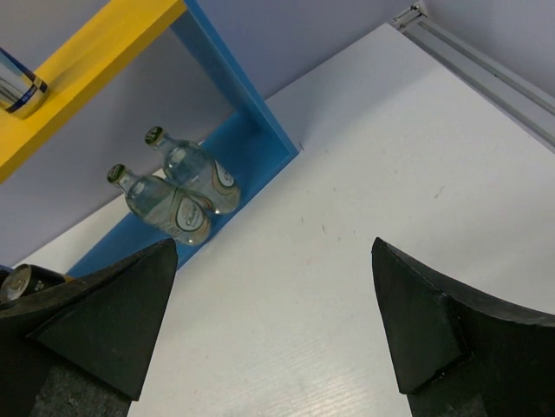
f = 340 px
What's the z-distance of pixel <6, 217> from the camera (centimetres)? No need to be exact. Answer in JSON.
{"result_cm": 69}
Which is nearer to us in this shot, pixel <29, 167> or pixel <17, 35>? Answer in JSON.
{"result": "pixel <17, 35>"}
am i right that pixel <109, 304> is further from camera than pixel <325, 284>
Answer in JSON.
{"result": false}
What's the distance from my viewpoint to pixel <46, 55> (centimetres)? No need to be exact. Answer in JSON.
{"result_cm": 51}
